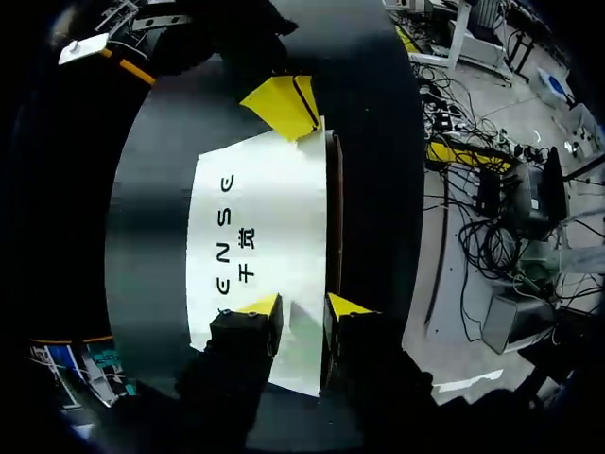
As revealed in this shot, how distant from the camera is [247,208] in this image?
124mm

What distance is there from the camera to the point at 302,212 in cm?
10.8

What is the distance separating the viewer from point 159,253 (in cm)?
23.7

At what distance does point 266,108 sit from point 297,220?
6.3 centimetres

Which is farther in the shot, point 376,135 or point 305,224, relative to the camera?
point 376,135

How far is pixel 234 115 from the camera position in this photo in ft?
0.717

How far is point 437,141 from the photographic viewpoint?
30.54 inches

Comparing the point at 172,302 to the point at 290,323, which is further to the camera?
the point at 172,302

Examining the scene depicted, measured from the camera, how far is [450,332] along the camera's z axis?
0.608 m

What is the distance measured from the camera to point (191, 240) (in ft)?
0.503

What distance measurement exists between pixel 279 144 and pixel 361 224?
90 mm

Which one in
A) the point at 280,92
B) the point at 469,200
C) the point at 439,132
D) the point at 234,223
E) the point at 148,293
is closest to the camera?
the point at 280,92

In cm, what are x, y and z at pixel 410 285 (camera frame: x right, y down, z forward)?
(8.7, 5.2, 14.2)

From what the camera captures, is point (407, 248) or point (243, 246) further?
point (407, 248)

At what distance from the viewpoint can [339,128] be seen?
17.5 centimetres

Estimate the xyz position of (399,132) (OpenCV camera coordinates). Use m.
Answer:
(0.088, -0.083, 0.157)

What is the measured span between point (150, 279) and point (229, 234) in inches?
9.49

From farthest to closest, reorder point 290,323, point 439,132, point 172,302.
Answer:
point 439,132 > point 172,302 > point 290,323

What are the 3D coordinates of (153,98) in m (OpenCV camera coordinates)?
(-0.414, -0.340, 0.350)

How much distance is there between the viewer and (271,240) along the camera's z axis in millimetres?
114

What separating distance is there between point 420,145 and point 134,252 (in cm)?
45.4

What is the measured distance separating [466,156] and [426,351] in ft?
3.129

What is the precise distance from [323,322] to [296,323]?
0.016 metres
